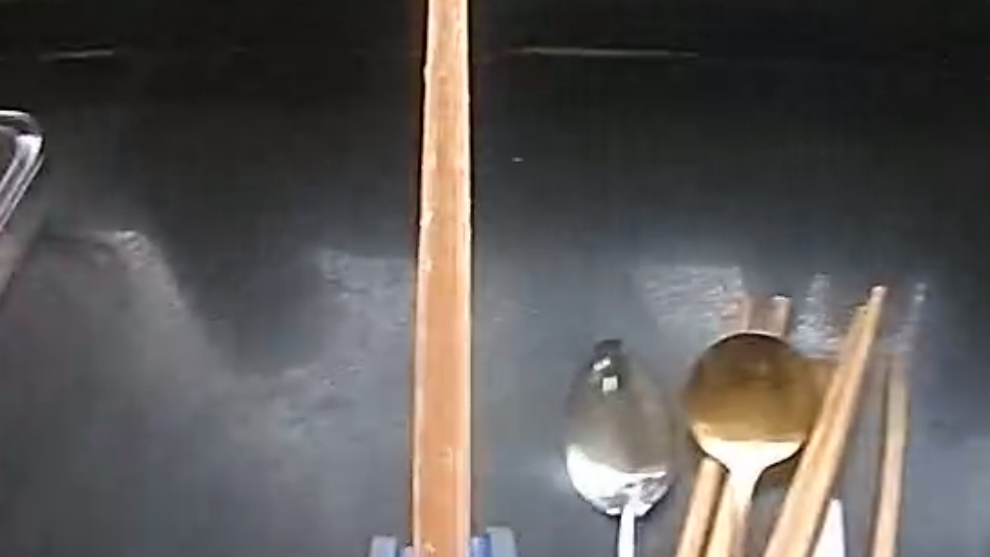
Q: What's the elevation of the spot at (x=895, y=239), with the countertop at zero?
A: 0.0 cm
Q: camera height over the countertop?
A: 31.7 cm
